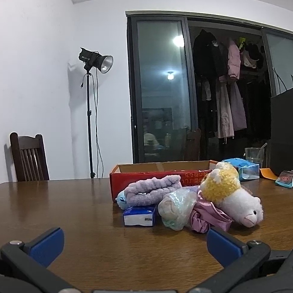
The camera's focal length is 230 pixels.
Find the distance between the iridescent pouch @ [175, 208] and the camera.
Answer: About 13.8 inches from the camera.
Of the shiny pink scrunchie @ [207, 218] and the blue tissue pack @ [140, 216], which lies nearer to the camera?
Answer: Looks like the shiny pink scrunchie.
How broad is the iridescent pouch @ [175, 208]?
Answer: 2.0 inches, roughly.
